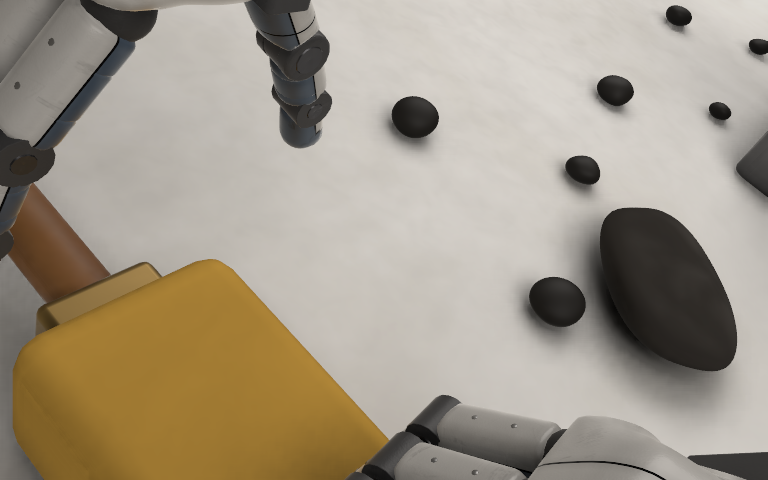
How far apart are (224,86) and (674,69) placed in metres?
0.694

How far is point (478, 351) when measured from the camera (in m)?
0.467

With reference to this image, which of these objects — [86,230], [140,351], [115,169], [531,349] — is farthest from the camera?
[531,349]

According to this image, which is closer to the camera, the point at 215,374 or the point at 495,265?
the point at 215,374

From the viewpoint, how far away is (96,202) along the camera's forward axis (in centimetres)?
42.8

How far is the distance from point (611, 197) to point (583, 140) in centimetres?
8.6

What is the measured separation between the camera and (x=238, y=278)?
0.333 meters

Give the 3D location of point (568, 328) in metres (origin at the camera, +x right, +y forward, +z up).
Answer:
(0.141, 0.517, -0.067)

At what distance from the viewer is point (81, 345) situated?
0.907ft

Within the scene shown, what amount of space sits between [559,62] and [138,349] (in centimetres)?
68.9

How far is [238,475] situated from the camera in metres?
0.265

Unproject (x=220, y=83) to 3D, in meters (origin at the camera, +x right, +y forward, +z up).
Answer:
(-0.134, 0.556, 0.128)

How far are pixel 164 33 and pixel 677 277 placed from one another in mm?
461

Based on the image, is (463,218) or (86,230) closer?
(86,230)

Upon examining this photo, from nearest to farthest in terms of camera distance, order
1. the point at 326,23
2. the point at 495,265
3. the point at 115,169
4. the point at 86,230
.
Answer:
the point at 86,230 < the point at 115,169 < the point at 495,265 < the point at 326,23

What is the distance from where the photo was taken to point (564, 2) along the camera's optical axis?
0.981m

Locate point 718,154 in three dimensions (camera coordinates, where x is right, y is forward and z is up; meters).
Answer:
(0.410, 0.831, 0.105)

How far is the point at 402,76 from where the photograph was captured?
67.2cm

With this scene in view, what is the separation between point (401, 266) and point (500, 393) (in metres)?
0.114

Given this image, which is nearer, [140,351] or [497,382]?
[140,351]

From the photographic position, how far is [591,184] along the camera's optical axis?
0.657 m

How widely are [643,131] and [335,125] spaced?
41.0cm

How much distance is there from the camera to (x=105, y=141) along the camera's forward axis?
466 millimetres
